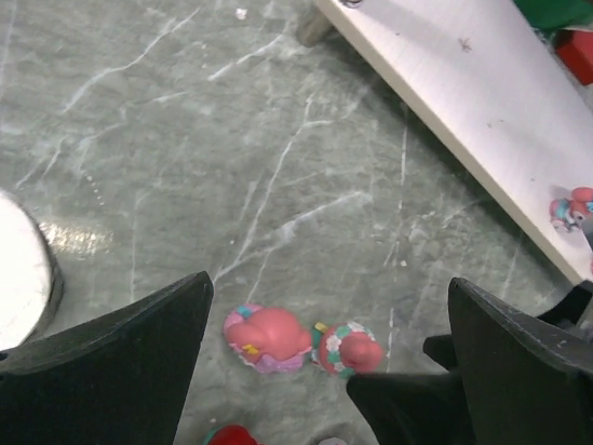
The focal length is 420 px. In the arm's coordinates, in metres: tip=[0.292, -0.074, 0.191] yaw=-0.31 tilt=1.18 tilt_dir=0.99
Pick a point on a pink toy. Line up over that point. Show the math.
Pink toy: pixel (270, 340)
Going straight down, the gripper lands at: (197, 304)
Offset right in the image ≈ 0.034 m
Offset up in the image ≈ -0.024 m
Image right, in the arm's axes = (cos(yaw), sin(yaw)) = (cos(-0.31), sin(-0.31)) = (0.952, -0.305)
Image up, in the arm's axes = (-sin(yaw), cos(yaw)) = (0.305, 0.952)
Move = offset right × image right + offset up × image up = 0.034 × (0.952, -0.305) + (-0.024) × (0.305, 0.952) = (0.025, -0.033) m
Goal = tip + move = (0.292, -0.074) + (0.025, -0.033) = (0.317, -0.107) m
Length of the move = √(0.025² + (-0.033)²) = 0.041 m
Lined up already (within 0.02 m)? 0.041 ≥ 0.02, so no
